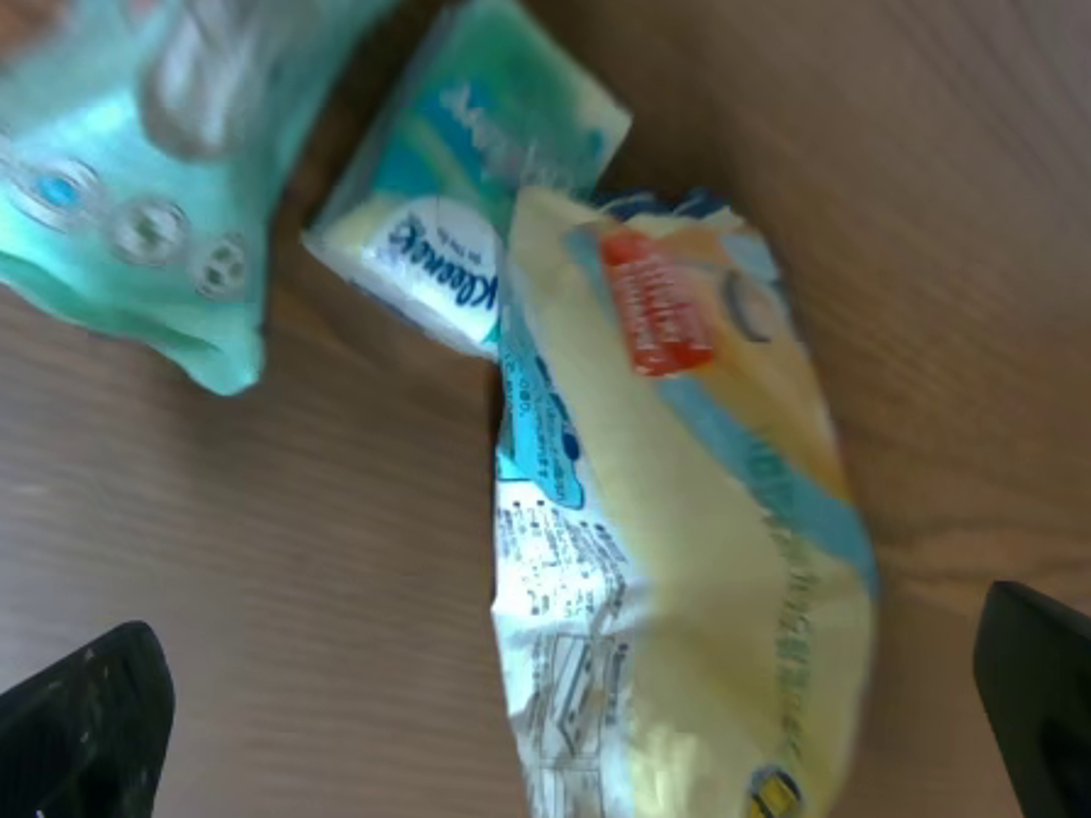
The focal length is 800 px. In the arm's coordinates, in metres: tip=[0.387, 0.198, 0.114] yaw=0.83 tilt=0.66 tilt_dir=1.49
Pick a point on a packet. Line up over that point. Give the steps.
Packet: at (499, 120)
Spot straight below the gripper: (302, 508)
Gap right in the image ~ 0.036 m
Gap up in the image ~ 0.091 m
Image right, in the arm's axes = (cos(yaw), sin(yaw)) = (cos(0.83), sin(0.83)) = (0.675, 0.738)
Image up, in the arm's axes = (-sin(yaw), cos(yaw)) = (-0.738, 0.675)
Move = gap right * image right + gap up * image up = 0.036 * (0.675, 0.738) + 0.091 * (-0.738, 0.675) = (-0.043, 0.088) m
New position = tip + move = (0.387, 0.198) + (-0.043, 0.088) = (0.344, 0.286) m
Length of the move = sqrt((-0.043)**2 + 0.088**2) = 0.098 m
Lined up already (within 0.02 m)? 0.098 >= 0.02, so no
